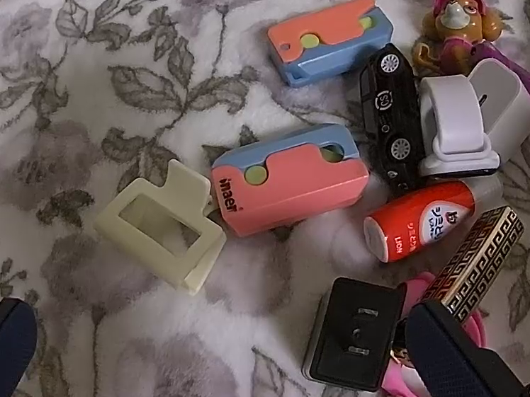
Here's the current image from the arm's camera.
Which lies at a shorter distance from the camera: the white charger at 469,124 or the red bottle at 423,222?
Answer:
The white charger
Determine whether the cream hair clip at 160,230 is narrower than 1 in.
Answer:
No
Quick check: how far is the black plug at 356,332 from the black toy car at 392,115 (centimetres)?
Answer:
Approx. 10.3 cm
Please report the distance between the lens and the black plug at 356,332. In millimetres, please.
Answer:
Approx. 134 mm
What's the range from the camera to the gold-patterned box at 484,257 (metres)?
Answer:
Approx. 0.150 m
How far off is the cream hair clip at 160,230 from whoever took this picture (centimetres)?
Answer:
Approx. 20.1 cm
